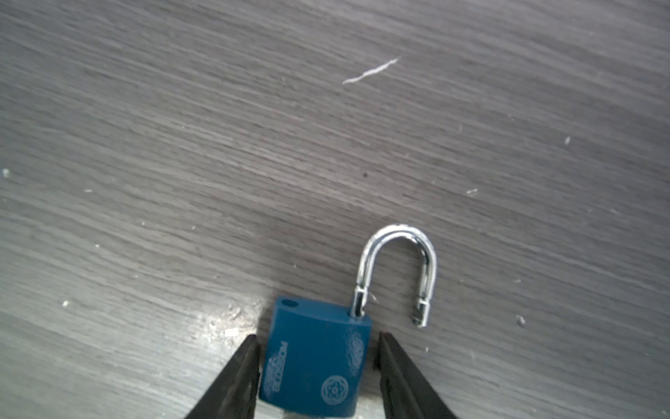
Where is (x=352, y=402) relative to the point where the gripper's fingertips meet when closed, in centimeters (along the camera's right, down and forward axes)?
(1.3, 1.3, -1.0)

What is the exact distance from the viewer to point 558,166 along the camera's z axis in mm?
95

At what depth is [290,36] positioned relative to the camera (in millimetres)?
96

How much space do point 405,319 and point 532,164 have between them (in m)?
0.079

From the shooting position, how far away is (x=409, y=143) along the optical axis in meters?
0.096

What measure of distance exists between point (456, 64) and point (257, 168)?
9.0cm

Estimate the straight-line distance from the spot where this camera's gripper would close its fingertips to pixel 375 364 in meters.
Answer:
0.026

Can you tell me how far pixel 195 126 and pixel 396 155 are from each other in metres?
0.084

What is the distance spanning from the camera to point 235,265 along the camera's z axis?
0.323 feet

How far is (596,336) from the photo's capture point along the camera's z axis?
9.6cm

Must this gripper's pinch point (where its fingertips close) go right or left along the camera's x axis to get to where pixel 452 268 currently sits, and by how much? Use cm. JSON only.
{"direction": "right", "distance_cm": 5.5}

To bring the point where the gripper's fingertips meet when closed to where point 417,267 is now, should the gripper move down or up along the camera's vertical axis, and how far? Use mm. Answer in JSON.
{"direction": "up", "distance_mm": 29}

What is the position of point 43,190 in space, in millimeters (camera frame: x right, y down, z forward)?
(-118, -9, 99)

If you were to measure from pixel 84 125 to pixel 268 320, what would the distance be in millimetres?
109

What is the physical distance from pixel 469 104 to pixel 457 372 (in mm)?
103

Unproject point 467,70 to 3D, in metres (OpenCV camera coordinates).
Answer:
(0.059, -0.053, 0.094)

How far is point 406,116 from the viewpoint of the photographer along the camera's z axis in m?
0.095

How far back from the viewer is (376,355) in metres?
0.098

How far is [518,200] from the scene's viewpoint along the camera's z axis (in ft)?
0.313

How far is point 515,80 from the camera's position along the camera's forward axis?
94 millimetres

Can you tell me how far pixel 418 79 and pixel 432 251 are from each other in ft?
0.216

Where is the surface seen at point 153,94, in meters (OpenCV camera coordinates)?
(-0.069, -0.046, 0.097)
